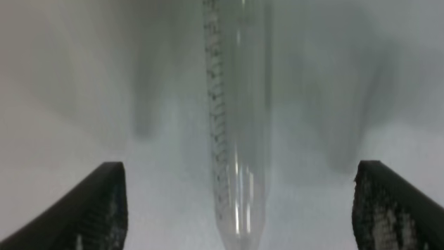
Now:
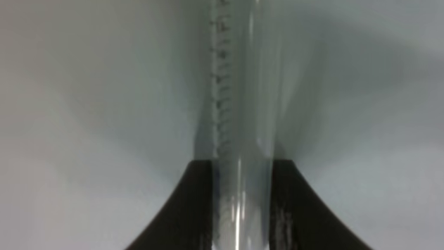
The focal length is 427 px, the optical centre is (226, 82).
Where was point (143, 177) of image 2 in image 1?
[153, 184]
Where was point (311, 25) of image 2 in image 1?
[301, 41]
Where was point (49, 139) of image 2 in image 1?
[67, 151]
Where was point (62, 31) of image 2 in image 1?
[81, 52]
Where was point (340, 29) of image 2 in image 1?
[327, 44]
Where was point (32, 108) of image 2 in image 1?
[52, 123]
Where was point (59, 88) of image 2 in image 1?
[77, 103]
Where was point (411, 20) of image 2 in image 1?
[389, 34]
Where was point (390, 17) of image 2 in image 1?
[370, 32]
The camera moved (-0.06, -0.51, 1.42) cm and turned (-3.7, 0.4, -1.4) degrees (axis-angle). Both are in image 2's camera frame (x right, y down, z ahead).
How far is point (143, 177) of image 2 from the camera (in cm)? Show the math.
Same point in image 1: (153, 184)
Lens distortion: small
Without the rotation = (153, 184) rotated by (3.7, -0.4, 1.4) degrees = (149, 154)
Parallax in y = 154 − 177 = -23 px
Pixels from centre = 154 − 82 = 72 px
Depth = (focal length × move down − pixels from centre × move ahead) / parallax = (427 × (-0.51) − 72 × 1.42) / (-23) = (-217.77 − 102.24) / (-23) = -320.01 / (-23) = 13.9 cm
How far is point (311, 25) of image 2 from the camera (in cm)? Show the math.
Same point in image 1: (301, 41)
Lens distortion: small
Without the rotation = (301, 41) rotated by (3.7, -0.4, 1.4) degrees = (300, 15)
Parallax in x = 300 − 311 = -11 px
Pixels from centre = 300 − 226 = 74 px
Depth = (focal length × move right − pixels from centre × move ahead) / parallax = (427 × (-0.06) − 74 × 1.42) / (-11) = (-25.62 − 105.08) / (-11) = -130.7 / (-11) = 11.9 cm
